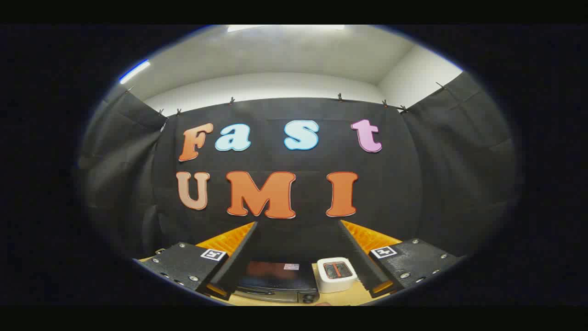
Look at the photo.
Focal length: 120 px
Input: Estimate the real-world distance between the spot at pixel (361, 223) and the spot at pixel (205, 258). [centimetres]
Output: 55.7 centimetres
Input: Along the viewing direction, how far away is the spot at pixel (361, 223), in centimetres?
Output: 40.0 centimetres
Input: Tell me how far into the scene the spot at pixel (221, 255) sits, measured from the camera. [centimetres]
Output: 6.1 centimetres
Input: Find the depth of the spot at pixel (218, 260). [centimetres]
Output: 5.5 centimetres
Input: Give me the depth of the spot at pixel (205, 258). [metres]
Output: 0.054 metres
